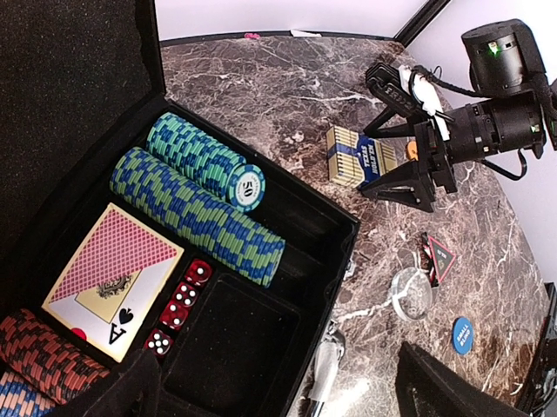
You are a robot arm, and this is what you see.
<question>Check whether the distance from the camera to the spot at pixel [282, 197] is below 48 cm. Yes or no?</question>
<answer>yes</answer>
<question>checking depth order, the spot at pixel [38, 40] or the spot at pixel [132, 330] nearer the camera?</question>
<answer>spot at pixel [38, 40]</answer>
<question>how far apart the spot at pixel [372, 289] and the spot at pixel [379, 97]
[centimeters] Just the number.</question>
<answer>18.4</answer>
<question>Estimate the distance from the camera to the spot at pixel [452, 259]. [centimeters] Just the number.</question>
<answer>33.4</answer>
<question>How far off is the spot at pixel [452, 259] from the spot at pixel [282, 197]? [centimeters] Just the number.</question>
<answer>24.8</answer>
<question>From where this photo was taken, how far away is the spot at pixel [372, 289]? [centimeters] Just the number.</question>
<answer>28.1</answer>
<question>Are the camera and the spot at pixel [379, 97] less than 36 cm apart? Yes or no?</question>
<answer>yes</answer>
